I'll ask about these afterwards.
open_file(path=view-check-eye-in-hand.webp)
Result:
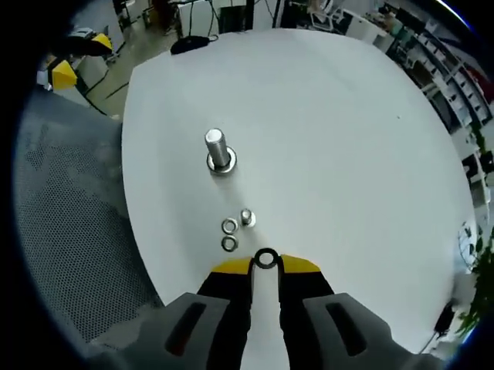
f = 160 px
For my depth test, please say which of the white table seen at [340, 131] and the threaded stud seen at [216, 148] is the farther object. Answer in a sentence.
It's the white table.
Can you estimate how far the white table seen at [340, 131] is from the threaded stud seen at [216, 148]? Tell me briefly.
Around 202 mm.
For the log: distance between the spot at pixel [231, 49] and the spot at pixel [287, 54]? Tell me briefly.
138 mm or so.
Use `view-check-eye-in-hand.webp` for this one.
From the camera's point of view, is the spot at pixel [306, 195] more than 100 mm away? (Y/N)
Y
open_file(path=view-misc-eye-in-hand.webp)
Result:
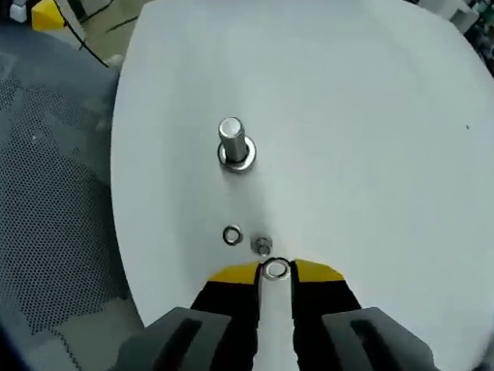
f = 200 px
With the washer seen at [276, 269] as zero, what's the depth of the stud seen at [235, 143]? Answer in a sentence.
The stud seen at [235, 143] is 26 mm farther back.
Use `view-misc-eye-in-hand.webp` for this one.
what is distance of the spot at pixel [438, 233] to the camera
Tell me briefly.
Roughly 176 mm from the viewpoint.
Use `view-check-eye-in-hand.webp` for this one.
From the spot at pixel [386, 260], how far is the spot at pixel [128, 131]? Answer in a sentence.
It comes to 483 mm.
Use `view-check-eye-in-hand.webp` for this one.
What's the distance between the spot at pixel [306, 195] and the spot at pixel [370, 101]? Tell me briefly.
Somewhere around 297 mm.
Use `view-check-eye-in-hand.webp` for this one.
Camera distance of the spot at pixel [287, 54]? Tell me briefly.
Approximately 303 mm.
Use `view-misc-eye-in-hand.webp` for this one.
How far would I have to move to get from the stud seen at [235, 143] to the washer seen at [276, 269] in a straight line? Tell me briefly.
About 93 mm.
